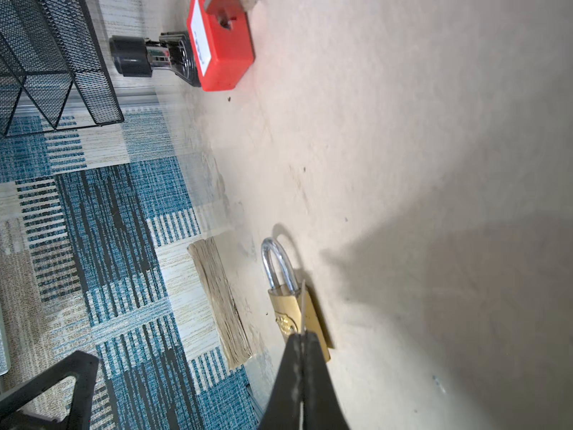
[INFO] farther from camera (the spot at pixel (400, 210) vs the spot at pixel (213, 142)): The spot at pixel (213, 142).
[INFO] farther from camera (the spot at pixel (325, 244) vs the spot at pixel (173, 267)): The spot at pixel (173, 267).
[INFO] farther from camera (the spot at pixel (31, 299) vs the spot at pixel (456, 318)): The spot at pixel (31, 299).
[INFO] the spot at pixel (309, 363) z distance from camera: 75mm.
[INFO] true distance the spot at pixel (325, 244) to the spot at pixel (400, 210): 49mm.
